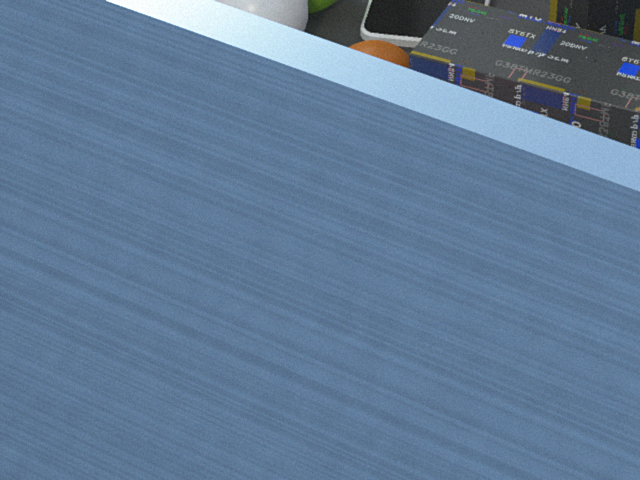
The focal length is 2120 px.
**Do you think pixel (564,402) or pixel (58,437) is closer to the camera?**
pixel (564,402)

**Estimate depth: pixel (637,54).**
~48.3 in

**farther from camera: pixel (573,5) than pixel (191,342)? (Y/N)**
Y

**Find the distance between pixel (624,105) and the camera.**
~46.8 in

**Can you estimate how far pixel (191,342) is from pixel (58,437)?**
~4.7 in

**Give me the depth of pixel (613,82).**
~47.5 in

